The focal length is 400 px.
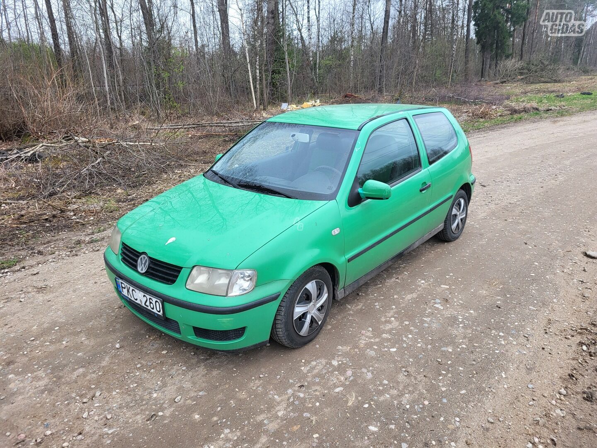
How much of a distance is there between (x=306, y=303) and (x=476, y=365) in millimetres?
1288

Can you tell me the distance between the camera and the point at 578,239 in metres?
4.73

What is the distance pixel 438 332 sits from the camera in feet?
10.5

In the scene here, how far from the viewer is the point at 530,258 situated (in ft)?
14.3

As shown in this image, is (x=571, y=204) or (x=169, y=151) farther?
(x=169, y=151)

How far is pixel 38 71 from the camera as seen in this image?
30.0ft

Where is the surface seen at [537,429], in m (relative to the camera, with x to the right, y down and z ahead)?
(1.40, 1.20, 2.32)

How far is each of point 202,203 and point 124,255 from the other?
71cm

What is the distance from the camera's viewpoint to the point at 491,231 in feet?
16.7

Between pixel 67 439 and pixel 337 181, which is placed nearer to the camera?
pixel 67 439

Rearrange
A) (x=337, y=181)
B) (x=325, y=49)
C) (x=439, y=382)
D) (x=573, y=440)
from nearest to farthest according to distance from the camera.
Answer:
(x=573, y=440) < (x=439, y=382) < (x=337, y=181) < (x=325, y=49)

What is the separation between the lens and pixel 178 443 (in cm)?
227

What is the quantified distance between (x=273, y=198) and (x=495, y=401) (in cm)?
207

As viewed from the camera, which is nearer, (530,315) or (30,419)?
(30,419)

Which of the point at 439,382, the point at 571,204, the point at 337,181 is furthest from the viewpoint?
the point at 571,204

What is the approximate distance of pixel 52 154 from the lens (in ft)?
24.3

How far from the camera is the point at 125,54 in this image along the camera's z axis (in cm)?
1612

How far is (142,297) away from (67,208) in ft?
13.1

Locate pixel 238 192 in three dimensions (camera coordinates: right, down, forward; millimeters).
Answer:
(-510, -268, 3350)

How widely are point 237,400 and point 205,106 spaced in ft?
48.4

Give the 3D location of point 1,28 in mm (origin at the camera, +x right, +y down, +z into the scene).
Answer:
(-8809, -5797, 11758)

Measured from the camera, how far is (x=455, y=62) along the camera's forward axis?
35031mm

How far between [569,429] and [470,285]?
5.50ft
